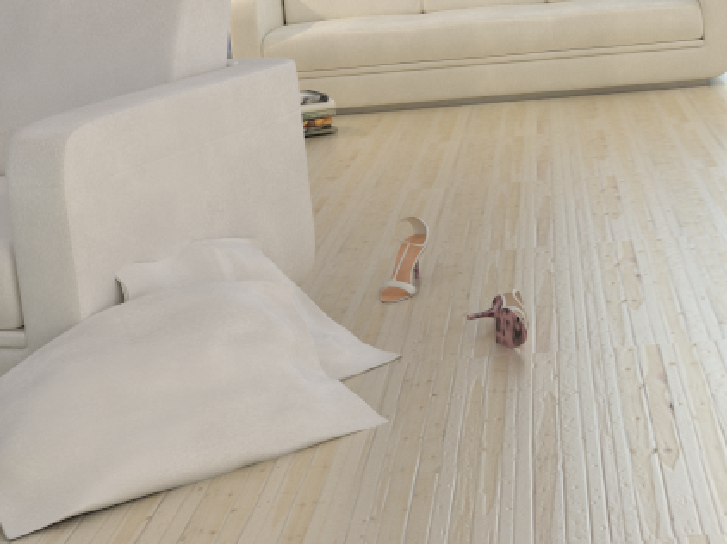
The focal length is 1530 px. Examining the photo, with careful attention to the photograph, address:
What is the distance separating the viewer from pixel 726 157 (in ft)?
15.7

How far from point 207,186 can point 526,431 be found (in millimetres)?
841

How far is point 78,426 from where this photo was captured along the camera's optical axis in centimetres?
251

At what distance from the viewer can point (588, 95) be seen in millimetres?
6490

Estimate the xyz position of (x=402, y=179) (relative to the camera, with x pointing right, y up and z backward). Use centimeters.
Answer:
(13, 30, -499)

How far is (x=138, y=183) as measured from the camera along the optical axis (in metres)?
2.83

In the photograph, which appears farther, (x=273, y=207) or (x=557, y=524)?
(x=273, y=207)

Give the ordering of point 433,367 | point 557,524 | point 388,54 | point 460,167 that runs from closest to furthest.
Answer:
point 557,524 → point 433,367 → point 460,167 → point 388,54

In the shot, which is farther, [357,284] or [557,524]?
[357,284]

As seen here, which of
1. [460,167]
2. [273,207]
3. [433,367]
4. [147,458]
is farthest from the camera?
[460,167]

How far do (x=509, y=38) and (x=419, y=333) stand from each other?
342 centimetres

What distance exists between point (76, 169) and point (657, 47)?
418cm

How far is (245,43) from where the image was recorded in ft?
21.6

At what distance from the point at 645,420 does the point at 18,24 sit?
1656mm

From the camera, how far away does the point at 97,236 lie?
2.72 metres

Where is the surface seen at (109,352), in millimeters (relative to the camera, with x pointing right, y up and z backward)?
(-419, -130, -2613)

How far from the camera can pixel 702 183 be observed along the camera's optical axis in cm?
444

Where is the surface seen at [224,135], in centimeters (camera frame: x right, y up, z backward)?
(-28, 27, -308)

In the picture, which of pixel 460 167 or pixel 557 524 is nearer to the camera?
pixel 557 524

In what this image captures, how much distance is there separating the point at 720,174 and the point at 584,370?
1.85m

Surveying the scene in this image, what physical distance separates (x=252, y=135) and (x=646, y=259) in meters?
1.06

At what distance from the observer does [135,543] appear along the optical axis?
2341 millimetres

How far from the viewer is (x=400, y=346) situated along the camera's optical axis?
125 inches
